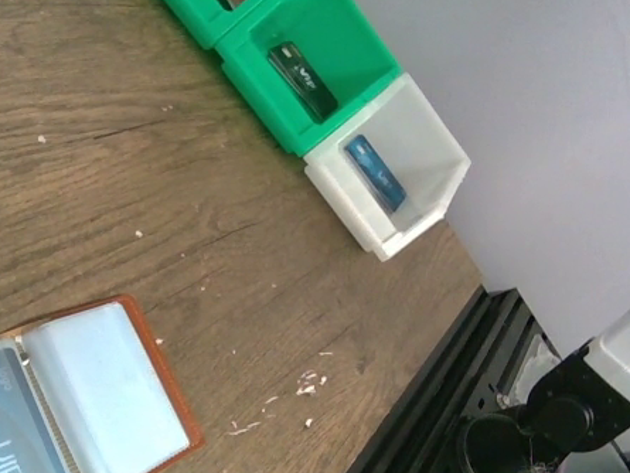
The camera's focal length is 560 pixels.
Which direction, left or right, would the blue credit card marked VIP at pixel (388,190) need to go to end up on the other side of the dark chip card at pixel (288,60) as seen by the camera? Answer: left
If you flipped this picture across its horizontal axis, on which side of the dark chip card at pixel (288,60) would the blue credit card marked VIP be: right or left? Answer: right
